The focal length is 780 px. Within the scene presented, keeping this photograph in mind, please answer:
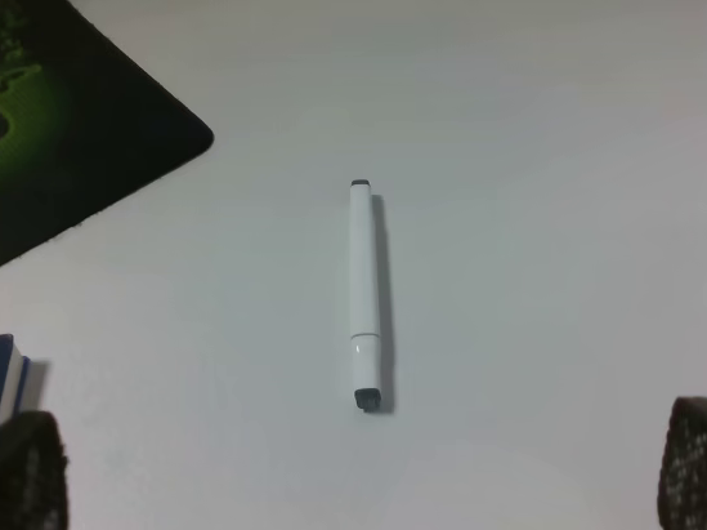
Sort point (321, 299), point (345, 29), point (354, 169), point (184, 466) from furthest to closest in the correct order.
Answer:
point (345, 29), point (354, 169), point (321, 299), point (184, 466)

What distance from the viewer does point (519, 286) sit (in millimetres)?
455

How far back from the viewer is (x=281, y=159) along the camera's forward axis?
0.529m

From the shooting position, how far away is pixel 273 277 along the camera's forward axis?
0.465 meters

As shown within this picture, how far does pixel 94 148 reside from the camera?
529 mm

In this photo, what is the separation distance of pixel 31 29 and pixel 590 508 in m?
0.525

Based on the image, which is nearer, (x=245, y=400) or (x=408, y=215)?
(x=245, y=400)

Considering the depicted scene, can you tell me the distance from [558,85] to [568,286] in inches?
7.25

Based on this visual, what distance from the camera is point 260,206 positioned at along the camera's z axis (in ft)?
1.648

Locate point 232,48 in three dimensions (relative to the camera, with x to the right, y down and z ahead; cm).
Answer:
(-9.4, -16.8, 60.9)

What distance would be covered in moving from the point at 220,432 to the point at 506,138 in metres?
0.277

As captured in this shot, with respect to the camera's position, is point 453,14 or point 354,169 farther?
point 453,14

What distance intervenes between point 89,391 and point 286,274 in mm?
128

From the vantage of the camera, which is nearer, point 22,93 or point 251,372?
point 251,372

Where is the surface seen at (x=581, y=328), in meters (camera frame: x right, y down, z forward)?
(0.125, 0.035, 0.436)

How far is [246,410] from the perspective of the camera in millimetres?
409

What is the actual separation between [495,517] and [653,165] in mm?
265

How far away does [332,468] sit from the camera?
1.270 ft

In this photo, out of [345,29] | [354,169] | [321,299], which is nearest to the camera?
[321,299]

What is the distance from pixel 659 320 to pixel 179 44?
406mm

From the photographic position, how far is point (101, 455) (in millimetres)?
396

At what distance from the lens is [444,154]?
0.528m

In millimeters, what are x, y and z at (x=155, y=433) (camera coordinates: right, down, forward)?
(-102, 87, 402)
